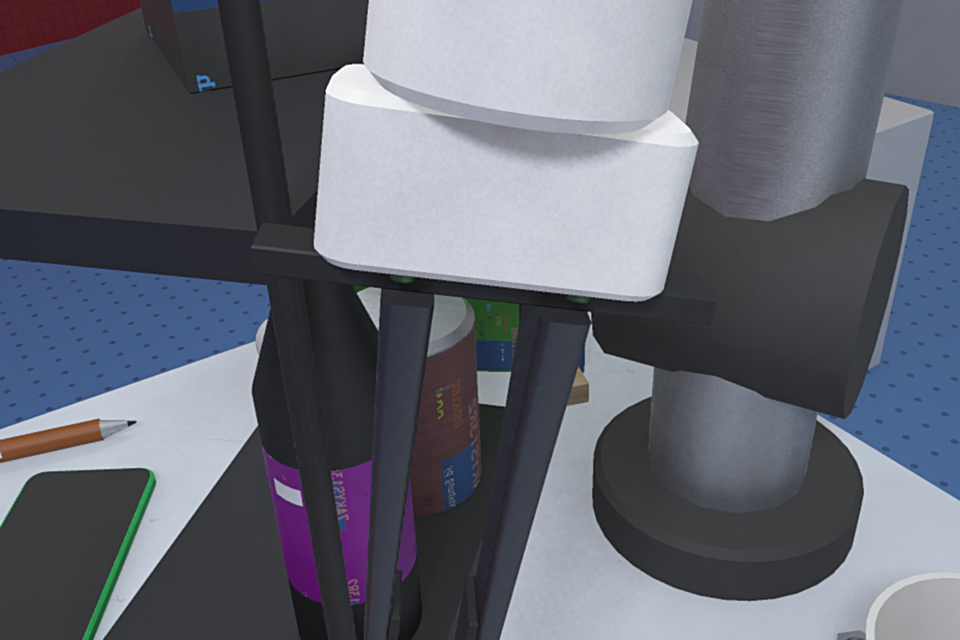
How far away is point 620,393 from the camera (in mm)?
634

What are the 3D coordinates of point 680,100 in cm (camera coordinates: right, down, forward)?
(32.6, -35.7, 156.3)

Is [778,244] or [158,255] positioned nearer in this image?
[158,255]

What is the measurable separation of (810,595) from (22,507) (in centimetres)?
43.2

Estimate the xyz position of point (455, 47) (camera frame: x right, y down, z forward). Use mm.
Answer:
(-4, -43, 152)

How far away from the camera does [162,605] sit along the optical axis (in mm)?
473

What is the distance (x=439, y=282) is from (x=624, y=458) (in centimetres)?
35.7

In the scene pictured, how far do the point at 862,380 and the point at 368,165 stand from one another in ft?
1.190

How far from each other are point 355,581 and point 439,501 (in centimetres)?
10.7

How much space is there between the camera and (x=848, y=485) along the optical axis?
1.639 ft

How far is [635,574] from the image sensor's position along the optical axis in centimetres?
49.9

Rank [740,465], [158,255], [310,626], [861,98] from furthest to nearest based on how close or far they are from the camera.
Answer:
[740,465]
[310,626]
[861,98]
[158,255]

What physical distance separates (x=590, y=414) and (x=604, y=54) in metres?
0.478

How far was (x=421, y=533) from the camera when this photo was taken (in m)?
0.509

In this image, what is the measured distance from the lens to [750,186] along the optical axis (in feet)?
1.344

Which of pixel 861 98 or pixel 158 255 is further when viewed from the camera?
pixel 861 98

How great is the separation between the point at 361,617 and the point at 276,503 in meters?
0.066

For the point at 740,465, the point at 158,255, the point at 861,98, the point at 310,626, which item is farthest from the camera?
the point at 740,465

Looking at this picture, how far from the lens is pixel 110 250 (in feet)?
0.813

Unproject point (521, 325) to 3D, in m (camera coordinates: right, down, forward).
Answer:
(0.009, 0.001, 0.208)

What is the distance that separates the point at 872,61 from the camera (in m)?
0.395

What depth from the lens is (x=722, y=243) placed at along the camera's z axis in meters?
0.415
